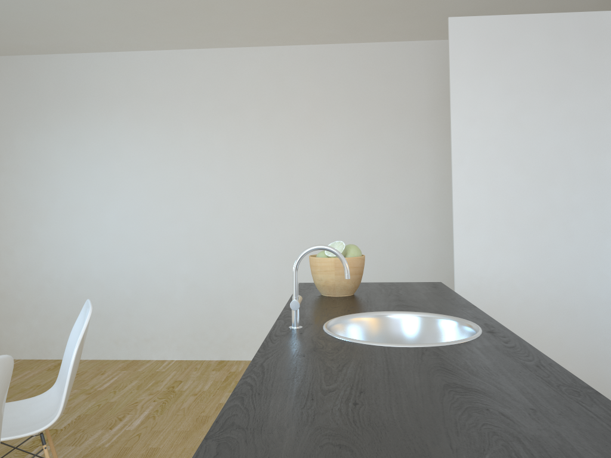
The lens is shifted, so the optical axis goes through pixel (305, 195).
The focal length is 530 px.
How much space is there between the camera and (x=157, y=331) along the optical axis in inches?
180

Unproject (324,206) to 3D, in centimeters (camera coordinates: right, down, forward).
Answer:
(17, 9, 450)

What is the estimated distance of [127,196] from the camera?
4629 mm

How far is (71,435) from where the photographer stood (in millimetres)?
3012

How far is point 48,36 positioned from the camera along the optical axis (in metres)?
4.24

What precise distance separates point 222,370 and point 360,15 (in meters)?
2.96

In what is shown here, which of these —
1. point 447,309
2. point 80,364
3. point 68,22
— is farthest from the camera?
point 80,364

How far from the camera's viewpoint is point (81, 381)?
3.99m

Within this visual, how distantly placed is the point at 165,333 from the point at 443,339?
141 inches

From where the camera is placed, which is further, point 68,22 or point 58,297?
point 58,297

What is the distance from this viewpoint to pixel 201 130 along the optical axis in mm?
4602

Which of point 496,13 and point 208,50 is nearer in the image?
point 496,13

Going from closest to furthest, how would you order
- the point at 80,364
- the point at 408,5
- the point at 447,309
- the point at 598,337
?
the point at 447,309
the point at 598,337
the point at 408,5
the point at 80,364

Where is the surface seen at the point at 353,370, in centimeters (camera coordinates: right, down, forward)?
(9, 33, 100)

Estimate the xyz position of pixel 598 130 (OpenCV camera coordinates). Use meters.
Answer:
(1.69, -0.37, 3.05)

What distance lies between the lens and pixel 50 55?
186 inches

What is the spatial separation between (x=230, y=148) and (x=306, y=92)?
822mm

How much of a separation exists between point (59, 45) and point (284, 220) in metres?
2.41

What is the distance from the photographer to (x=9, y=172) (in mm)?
4708

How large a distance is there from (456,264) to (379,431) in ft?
8.18

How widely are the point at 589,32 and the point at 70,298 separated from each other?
174 inches

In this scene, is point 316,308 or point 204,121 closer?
point 316,308

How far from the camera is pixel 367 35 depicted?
434 centimetres
